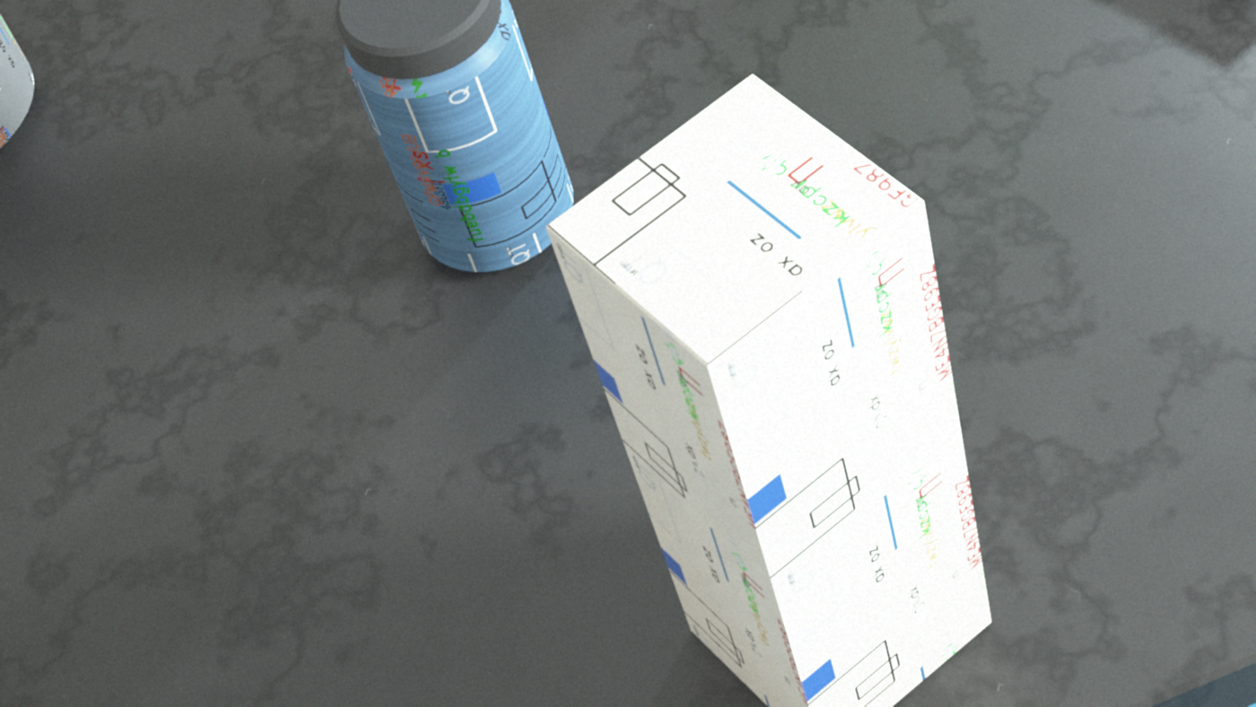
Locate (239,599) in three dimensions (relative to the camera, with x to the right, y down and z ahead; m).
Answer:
(-0.135, 0.086, 0.803)

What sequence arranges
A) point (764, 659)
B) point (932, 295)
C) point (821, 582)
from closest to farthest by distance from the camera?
point (932, 295) < point (821, 582) < point (764, 659)

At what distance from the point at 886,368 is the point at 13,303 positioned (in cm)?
43.6

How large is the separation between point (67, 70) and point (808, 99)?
327 millimetres

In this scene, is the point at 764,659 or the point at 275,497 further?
the point at 275,497

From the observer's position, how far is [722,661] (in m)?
0.748

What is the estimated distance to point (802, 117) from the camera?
0.601m

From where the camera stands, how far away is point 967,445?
779 millimetres

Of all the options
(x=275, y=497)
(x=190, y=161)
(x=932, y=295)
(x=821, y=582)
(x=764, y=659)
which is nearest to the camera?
(x=932, y=295)

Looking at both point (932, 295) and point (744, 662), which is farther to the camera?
point (744, 662)

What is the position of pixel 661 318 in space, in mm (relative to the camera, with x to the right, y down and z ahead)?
(8, -9, 569)

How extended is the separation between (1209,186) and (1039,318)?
83mm

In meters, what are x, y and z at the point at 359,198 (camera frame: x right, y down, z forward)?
(-0.106, -0.061, 0.909)

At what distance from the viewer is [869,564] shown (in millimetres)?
664

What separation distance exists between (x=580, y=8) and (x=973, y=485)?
292 mm

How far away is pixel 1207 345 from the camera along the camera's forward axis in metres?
0.784

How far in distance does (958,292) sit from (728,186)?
247 millimetres

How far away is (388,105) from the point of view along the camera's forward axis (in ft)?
2.618

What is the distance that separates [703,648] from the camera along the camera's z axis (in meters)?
0.752

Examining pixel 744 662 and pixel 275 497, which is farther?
pixel 275 497

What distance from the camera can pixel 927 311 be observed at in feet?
1.989

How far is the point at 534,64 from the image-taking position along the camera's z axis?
36.79 inches

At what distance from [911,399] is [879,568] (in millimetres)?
66
